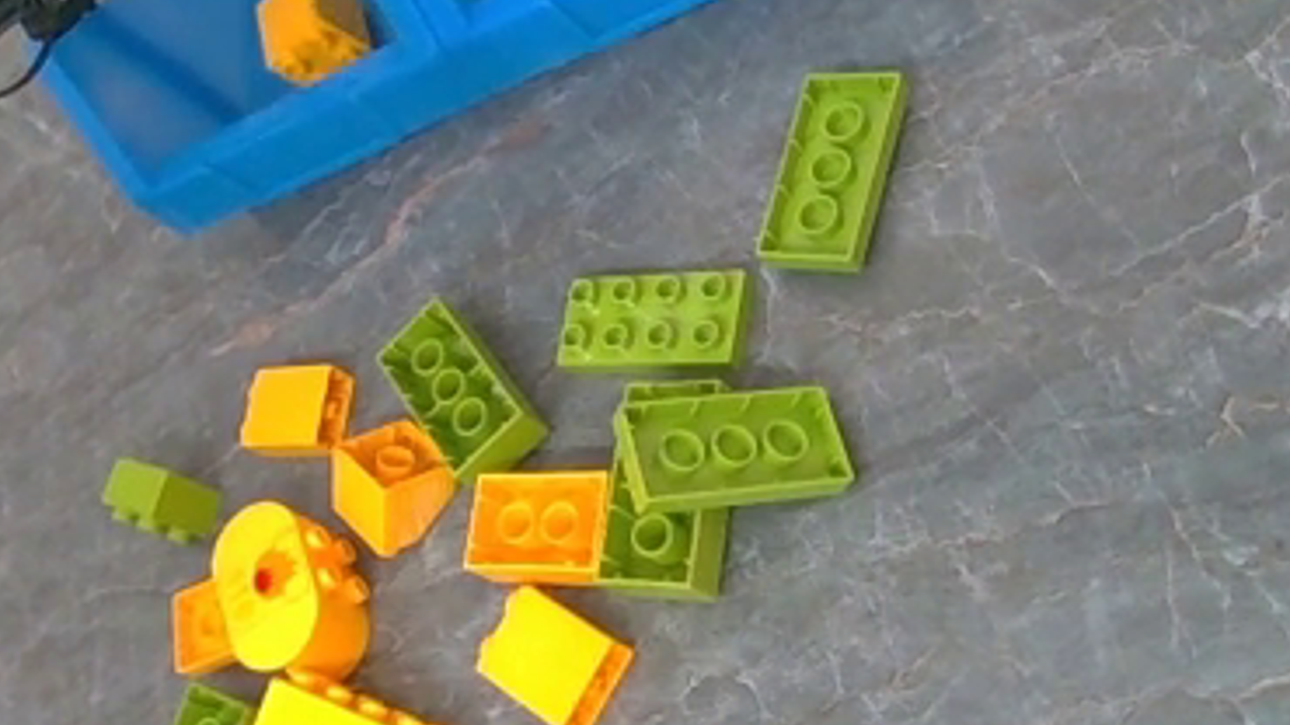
What should the robot do to move the long green brick near (685,318) to where the studded green brick near (451,381) is? Give the distances along the camera's left/right, up/down and forward/back. Roughly is fine.
=> 75 mm left, 19 mm down, 37 mm forward
Hey, can you tell me if the long green brick near (685,318) is wider than 20 mm? Return a boolean.
=> True
